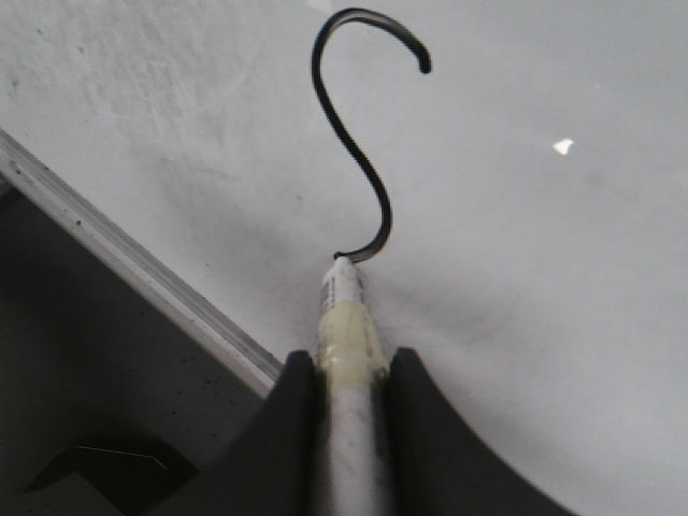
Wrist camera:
the marker at <347, 323> distance from viewpoint - 0.132 metres
shallower of pixel <118, 189> and the stroke at <352, 147> - the stroke at <352, 147>
point-to-point distance the marker at <347, 323>–the stroke at <352, 147> - 0.074 metres
pixel <206, 157> range from camera - 0.211 metres
pixel <557, 429> z-depth - 0.177 metres
pixel <627, 436> vs pixel <409, 390> farther - pixel <627, 436>
direct distance pixel <505, 315>–pixel <118, 189> - 0.174 metres
